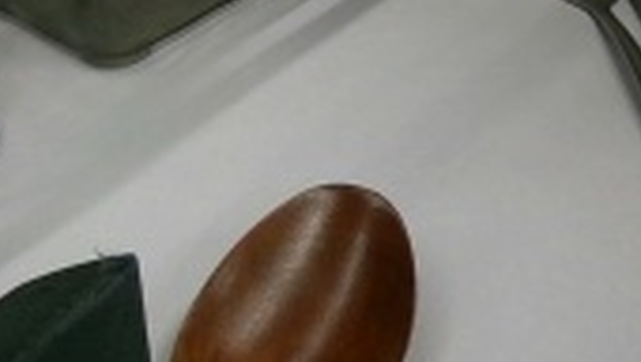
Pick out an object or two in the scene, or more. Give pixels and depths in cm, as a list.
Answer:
- glossy wooden spoon [292,345]: 15.0 cm

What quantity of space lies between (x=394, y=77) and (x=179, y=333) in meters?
0.107

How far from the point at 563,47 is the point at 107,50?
0.132 metres

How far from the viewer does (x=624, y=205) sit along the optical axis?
0.200 m

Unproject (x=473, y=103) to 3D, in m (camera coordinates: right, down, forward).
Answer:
(0.043, -0.022, 0.229)

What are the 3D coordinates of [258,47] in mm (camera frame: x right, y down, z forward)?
(-16, -38, 245)

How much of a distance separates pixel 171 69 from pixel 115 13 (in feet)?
0.068

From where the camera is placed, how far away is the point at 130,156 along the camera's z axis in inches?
8.34

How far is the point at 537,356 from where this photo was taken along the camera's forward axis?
168 mm

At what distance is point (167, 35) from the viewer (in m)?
0.243

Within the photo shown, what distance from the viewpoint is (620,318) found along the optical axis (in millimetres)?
174

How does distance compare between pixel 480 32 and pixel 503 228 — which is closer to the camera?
pixel 503 228

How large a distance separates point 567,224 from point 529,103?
0.047 metres

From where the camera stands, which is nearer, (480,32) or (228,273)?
(228,273)

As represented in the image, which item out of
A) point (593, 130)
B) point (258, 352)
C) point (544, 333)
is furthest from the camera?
point (593, 130)

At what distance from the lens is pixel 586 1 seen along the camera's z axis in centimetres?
26.5

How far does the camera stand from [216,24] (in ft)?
0.828

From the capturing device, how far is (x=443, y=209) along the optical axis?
0.199 m
